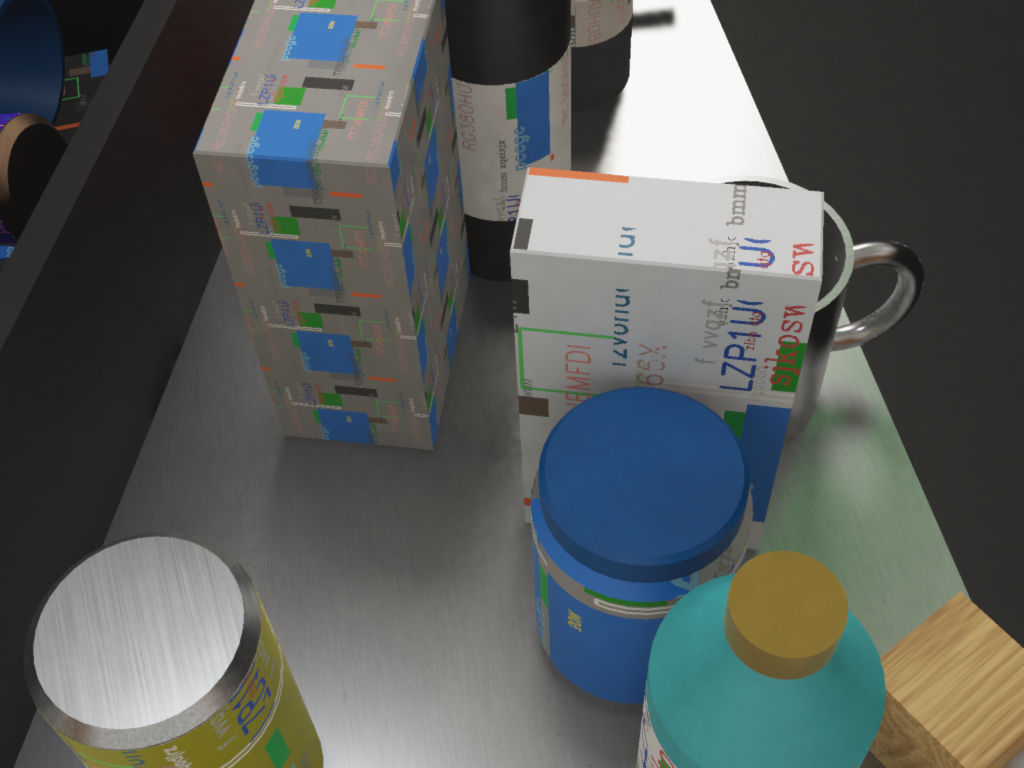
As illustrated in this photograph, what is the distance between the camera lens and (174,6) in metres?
0.524

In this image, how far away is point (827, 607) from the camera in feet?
1.066

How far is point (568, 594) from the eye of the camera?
41.2 centimetres

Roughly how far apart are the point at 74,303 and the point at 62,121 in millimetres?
183

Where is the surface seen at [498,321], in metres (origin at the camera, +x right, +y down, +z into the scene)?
(-0.006, -0.028, 0.574)

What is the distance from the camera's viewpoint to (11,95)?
2.008 feet

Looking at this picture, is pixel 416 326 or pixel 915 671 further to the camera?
pixel 416 326

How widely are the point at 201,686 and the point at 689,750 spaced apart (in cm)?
13.3

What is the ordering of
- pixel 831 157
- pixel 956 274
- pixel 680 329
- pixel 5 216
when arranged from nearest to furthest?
pixel 680 329 < pixel 5 216 < pixel 956 274 < pixel 831 157

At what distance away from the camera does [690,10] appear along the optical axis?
69.7 cm

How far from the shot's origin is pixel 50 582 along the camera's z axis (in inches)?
18.62

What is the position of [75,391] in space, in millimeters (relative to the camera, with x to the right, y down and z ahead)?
(-161, 3, 476)

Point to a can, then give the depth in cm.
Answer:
(165, 662), 35.1 cm

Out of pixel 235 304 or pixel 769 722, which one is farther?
pixel 235 304

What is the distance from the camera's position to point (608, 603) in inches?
15.79

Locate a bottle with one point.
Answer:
(762, 673)

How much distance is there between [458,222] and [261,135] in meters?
0.143

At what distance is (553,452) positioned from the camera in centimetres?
40.6

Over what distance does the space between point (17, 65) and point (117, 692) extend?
1.235 feet
